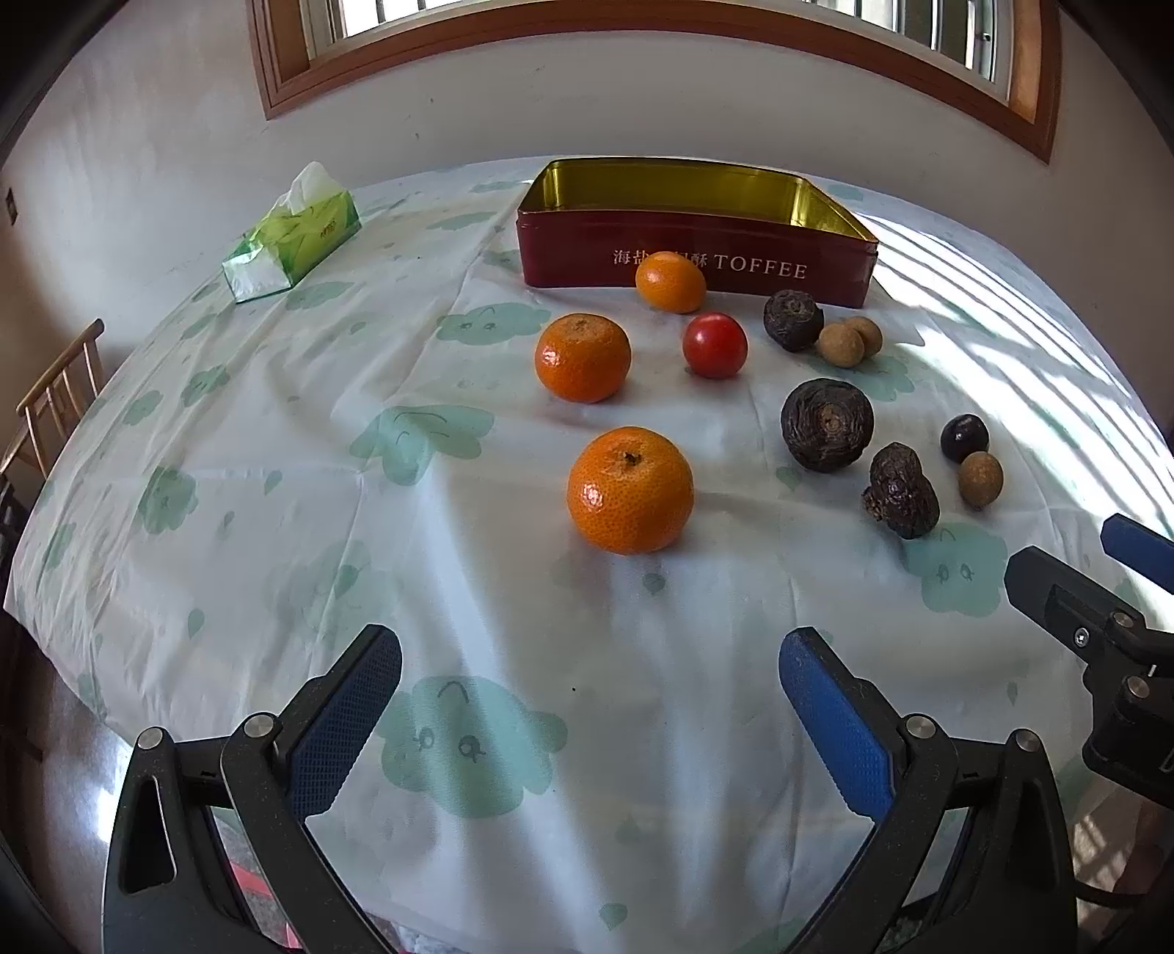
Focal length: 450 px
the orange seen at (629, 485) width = 3.9 cm.
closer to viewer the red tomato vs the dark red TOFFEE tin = The red tomato.
